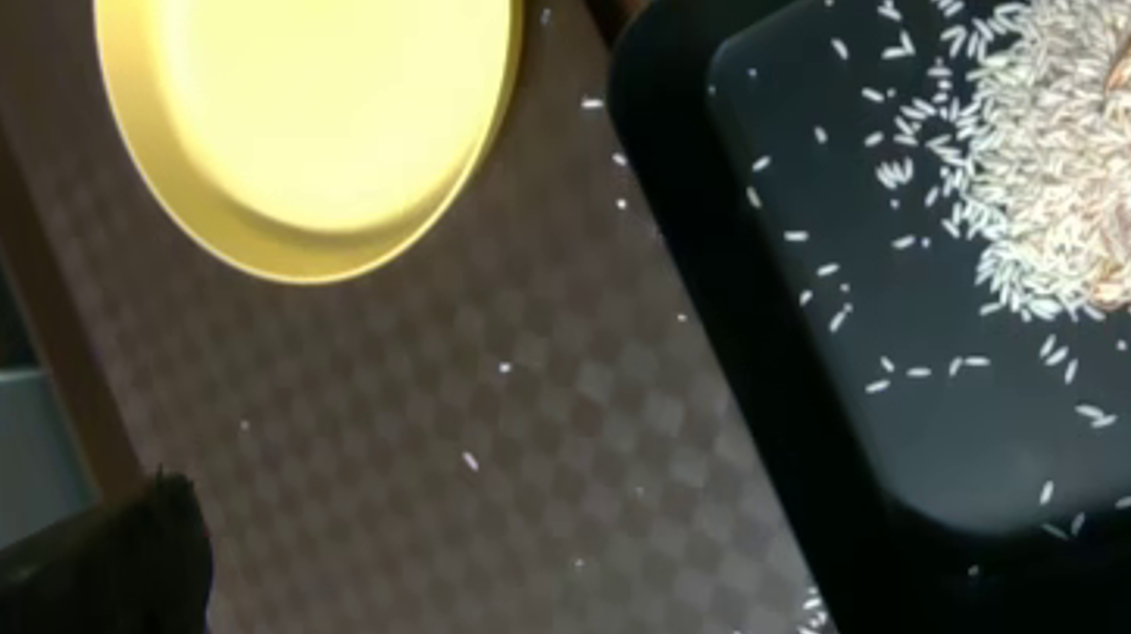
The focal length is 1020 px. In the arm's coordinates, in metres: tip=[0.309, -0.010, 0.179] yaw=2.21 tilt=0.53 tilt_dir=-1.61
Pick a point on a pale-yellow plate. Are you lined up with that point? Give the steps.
Pale-yellow plate: pixel (304, 7)
Spot straight below the gripper: (998, 265)
Error right in the picture ≈ -0.235 m
Error up in the picture ≈ 0.073 m
Picture right, in the arm's axes = (cos(yaw), sin(yaw)) = (cos(2.21), sin(2.21)) = (-0.597, 0.803)
Picture up, in the arm's axes = (-sin(yaw), cos(yaw)) = (-0.803, -0.597)
Move = error right * picture right + error up * picture up = -0.235 * (-0.597, 0.803) + 0.073 * (-0.803, -0.597) = (0.082, -0.232) m
Target = tip + move = (0.309, -0.010) + (0.082, -0.232) = (0.391, -0.242) m
Distance to move = sqrt(0.082^2 + (-0.232)^2) = 0.246 m
Lined up (within 0.02 m)? 0.246 >= 0.02, so no
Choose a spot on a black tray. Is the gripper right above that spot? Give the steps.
Black tray: pixel (976, 604)
Spot straight below the gripper: (998, 265)
Error right in the picture ≈ -0.002 m
Error up in the picture ≈ -0.092 m
Picture right, in the arm's axes = (cos(yaw), sin(yaw)) = (cos(2.21), sin(2.21)) = (-0.597, 0.803)
Picture up, in the arm's axes = (-sin(yaw), cos(yaw)) = (-0.803, -0.597)
Move = error right * picture right + error up * picture up = -0.002 * (-0.597, 0.803) + (-0.092) * (-0.803, -0.597) = (0.075, 0.053) m
Target = tip + move = (0.309, -0.010) + (0.075, 0.053) = (0.384, 0.043) m
Distance to move = sqrt(0.075^2 + 0.053^2) = 0.092 m
Lined up (within 0.02 m)? 0.092 >= 0.02, so no
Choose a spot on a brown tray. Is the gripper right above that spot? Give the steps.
Brown tray: pixel (520, 604)
Spot straight below the gripper: (998, 265)
Error right in the picture ≈ -0.153 m
Error up in the picture ≈ -0.128 m
Picture right, in the arm's axes = (cos(yaw), sin(yaw)) = (cos(2.21), sin(2.21)) = (-0.597, 0.803)
Picture up, in the arm's axes = (-sin(yaw), cos(yaw)) = (-0.803, -0.597)
Move = error right * picture right + error up * picture up = -0.153 * (-0.597, 0.803) + (-0.128) * (-0.803, -0.597) = (0.194, -0.046) m
Target = tip + move = (0.309, -0.010) + (0.194, -0.046) = (0.503, -0.056) m
Distance to move = sqrt(0.194^2 + (-0.046)^2) = 0.199 m
Lined up (within 0.02 m)? 0.199 >= 0.02, so no
